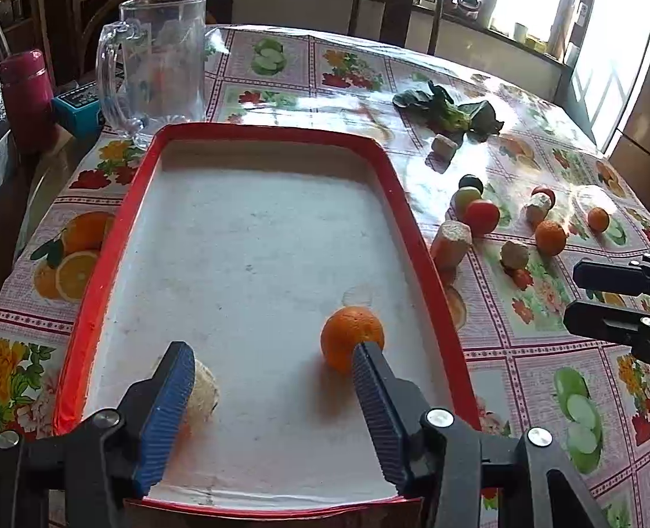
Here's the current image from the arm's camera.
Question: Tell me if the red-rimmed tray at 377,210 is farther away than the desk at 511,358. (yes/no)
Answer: Yes

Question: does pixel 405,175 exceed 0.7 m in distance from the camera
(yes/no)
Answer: No

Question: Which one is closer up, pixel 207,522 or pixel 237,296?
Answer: Pixel 207,522

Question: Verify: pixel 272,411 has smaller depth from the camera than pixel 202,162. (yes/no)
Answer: Yes

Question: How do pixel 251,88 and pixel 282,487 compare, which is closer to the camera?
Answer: Pixel 282,487

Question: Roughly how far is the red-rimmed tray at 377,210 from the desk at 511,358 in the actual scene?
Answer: 0.162 m

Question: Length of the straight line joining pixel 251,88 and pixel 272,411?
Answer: 0.391 m

